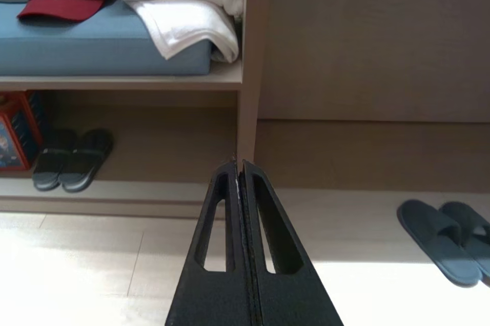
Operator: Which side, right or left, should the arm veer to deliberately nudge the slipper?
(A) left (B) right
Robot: (B) right
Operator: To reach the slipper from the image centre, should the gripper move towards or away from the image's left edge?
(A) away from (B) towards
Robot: (A) away from
